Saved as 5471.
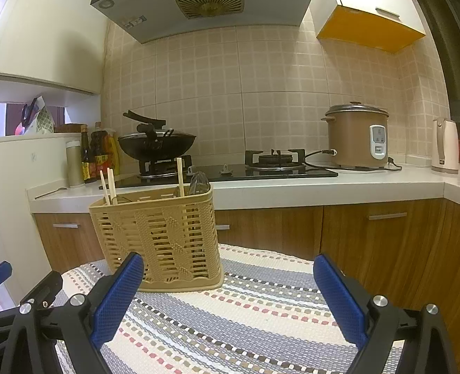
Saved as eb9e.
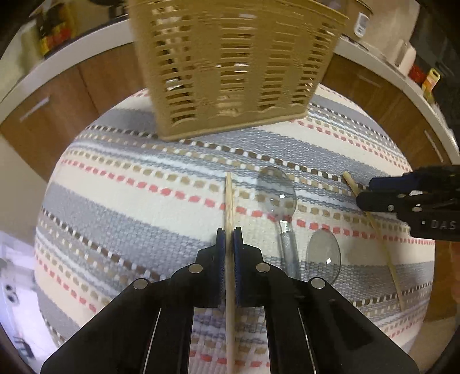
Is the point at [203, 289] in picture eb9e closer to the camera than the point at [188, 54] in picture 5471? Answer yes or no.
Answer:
Yes.
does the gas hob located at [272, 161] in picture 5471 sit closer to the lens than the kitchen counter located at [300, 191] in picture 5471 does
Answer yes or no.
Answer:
No.
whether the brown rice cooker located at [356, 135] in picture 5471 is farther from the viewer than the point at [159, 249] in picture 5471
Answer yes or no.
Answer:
Yes.
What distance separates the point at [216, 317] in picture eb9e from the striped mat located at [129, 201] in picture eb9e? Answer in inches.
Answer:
4.6
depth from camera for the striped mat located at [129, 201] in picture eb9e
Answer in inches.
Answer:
5.4
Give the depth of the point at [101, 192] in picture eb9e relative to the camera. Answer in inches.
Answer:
5.4
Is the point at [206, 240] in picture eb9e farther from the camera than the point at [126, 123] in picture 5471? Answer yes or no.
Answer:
No.
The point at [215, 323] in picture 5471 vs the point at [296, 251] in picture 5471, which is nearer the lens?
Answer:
point at [215, 323] in picture 5471
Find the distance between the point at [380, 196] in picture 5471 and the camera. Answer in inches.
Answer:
17.6
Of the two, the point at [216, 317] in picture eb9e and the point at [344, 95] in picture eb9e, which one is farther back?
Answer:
point at [344, 95] in picture eb9e
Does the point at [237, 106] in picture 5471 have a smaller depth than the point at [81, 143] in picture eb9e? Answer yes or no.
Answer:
No.
